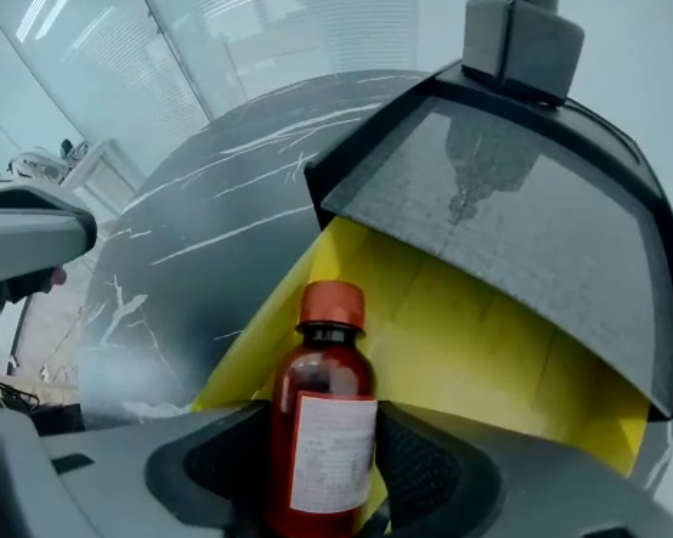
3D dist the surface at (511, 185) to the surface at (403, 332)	9.7 centimetres
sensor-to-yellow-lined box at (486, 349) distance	10.0 centimetres
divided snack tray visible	N
